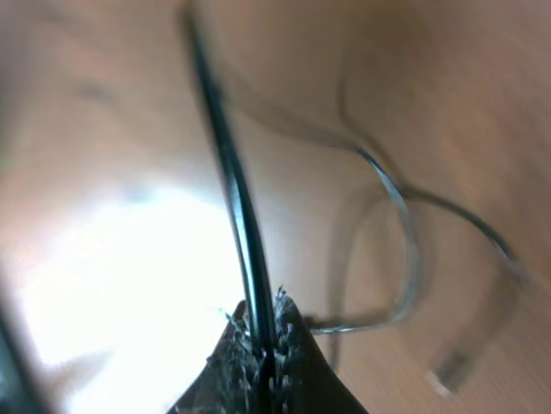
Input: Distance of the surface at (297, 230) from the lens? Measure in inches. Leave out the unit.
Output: 11.1
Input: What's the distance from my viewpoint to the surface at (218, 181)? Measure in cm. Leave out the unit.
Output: 29.1
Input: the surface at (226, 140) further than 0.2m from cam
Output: Yes
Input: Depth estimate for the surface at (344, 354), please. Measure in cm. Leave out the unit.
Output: 27.4
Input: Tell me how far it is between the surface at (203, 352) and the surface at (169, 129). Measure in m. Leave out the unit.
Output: 0.180
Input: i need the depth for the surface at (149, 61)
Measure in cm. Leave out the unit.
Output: 30.2
